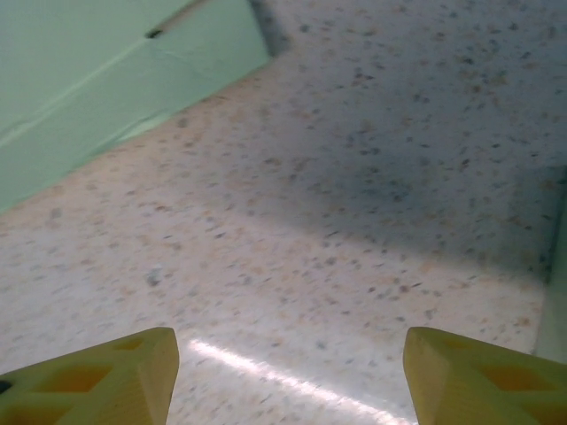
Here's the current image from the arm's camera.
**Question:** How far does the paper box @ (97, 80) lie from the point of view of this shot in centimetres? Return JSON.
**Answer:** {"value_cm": 15.9}

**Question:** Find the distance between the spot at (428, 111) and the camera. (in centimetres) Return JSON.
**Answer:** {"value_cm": 12.2}

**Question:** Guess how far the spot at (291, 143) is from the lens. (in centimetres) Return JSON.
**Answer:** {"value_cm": 13.7}

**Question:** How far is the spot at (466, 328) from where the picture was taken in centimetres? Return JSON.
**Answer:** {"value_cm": 12.5}

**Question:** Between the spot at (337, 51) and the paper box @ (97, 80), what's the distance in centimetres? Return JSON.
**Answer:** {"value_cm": 11.0}

